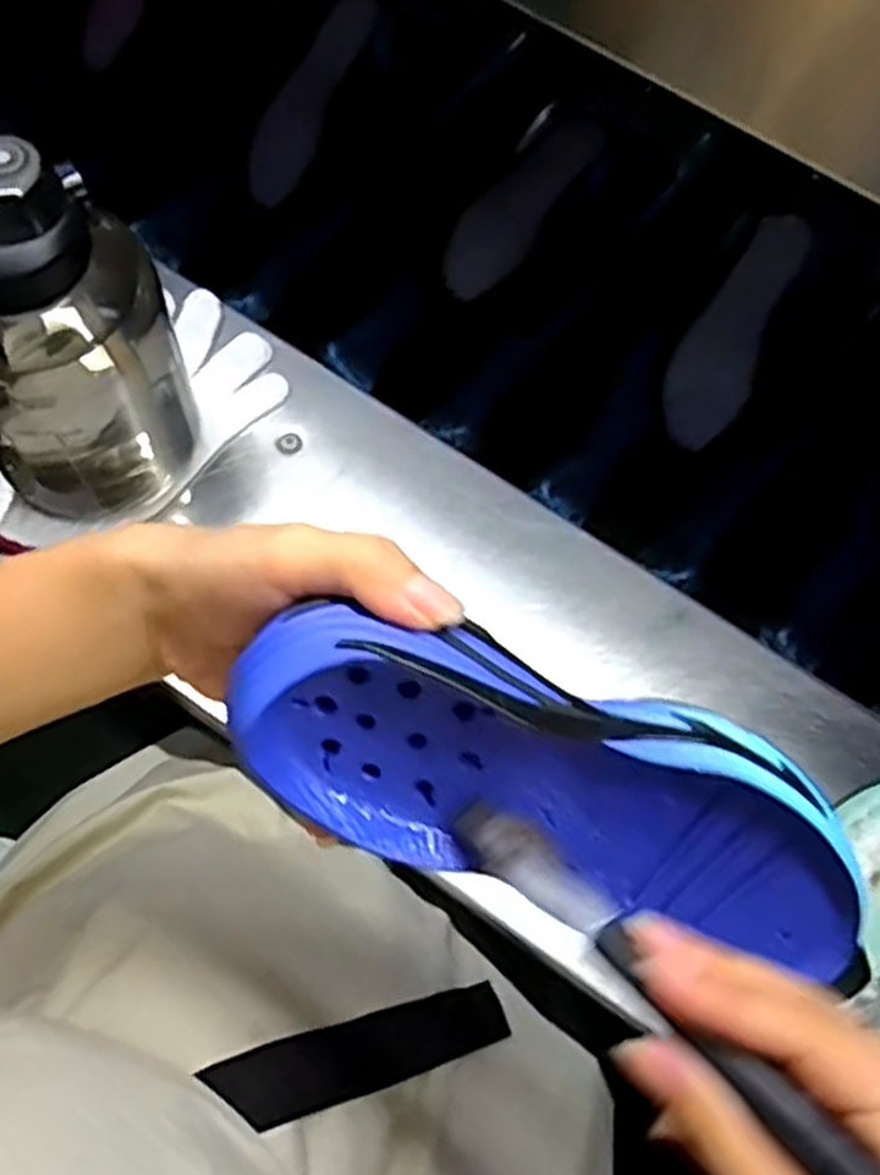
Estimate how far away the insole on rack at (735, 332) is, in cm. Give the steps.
Edges: (790, 214), (675, 444)
Actual size ≈ 19.1 cm
Apparent size = √((790 − 675)² + (444 − 214)²) = 257 px
Focal length ≈ 930 px
Distance from the camera = focal length × actual size / apparent size = 930 × 19.1 / 257 = 69.1 cm
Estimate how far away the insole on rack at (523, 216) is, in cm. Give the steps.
Edges: (601, 129), (445, 286)
Actual size ≈ 17.0 cm
Apparent size = √((601 − 445)² + (286 − 129)²) = 221 px
Distance from the camera = focal length × actual size / apparent size = 930 × 17.0 / 221 = 71.5 cm
